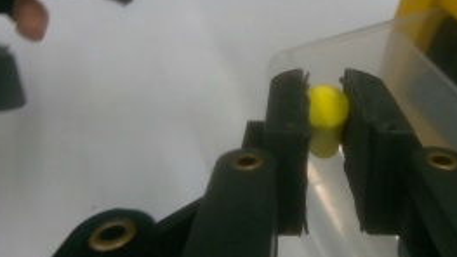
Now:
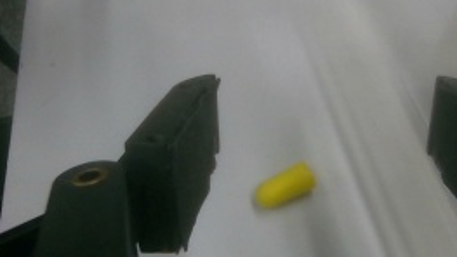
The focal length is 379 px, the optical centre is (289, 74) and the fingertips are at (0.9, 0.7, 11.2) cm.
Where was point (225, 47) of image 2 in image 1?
[134, 150]
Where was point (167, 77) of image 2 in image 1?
[87, 179]
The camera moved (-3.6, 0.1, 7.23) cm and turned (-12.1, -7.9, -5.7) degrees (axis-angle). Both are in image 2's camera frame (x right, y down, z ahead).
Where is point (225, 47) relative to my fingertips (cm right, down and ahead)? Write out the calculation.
In image 1: (134, 150)
Lens distortion: small
With the camera's turn undone = (134, 150) rotated by (12.1, 7.9, 5.7) degrees = (192, 55)
Disparity in x = 192 − 225 = -33 px
Pixels from centre = 192 − 289 = -97 px
Depth = (focal length × move right − pixels from centre × move ahead) ÷ disparity = (379 × (-3.6) − (-97) × 7.23) ÷ (-33) = (-1364.4 − (-701.31)) ÷ (-33) = -663.09 ÷ (-33) = 20.1 cm
Right of the camera = (x − centre x) × depth ÷ focal length = (225 − 289) × 20.1 ÷ 379 = -3.4 cm
Down from the camera = (y − centre y) × depth ÷ focal length = (47 − 74) × 20.1 ÷ 379 = -1.4 cm
Offset = (right, down, depth) − fingertips = (-3.4, -1.4, 20.1) − (0.9, 0.7, 11.2) = (-4.3, -2.1, 8.9) cm
Between the fingers? no
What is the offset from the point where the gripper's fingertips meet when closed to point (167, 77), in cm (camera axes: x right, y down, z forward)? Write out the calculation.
In image 1: (87, 179)
Lens distortion: small, but the point shifts too little to triangulate reliably
Depth ≈ 18.8 cm
Right of the camera = (x − centre x) × depth ÷ focal length = (167 − 289) × 18.8 ÷ 379 = -6.1 cm
Down from the camera = (y − centre y) × depth ÷ focal length = (77 − 74) × 18.8 ÷ 379 = 0.1 cm
Offset = (right, down, depth) − fingertips = (-6.1, 0.1, 18.8) − (0.9, 0.7, 11.2) = (-7.0, -0.6, 7.6) cm
Between the fingers? no
